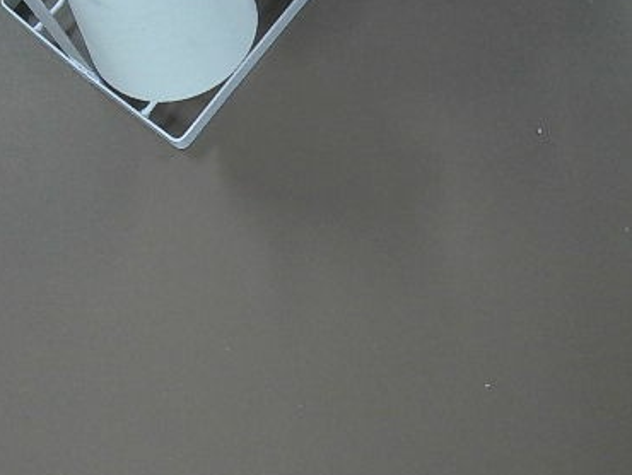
Q: From this vantage point, how far off is the surface at (310, 170)?
A: ~0.424 metres
Q: What's the camera depth reading for the surface at (29, 166)?
A: ~0.428 metres
Q: Now find how far the surface at (448, 176) is from the surface at (89, 416).
A: ~0.224 metres
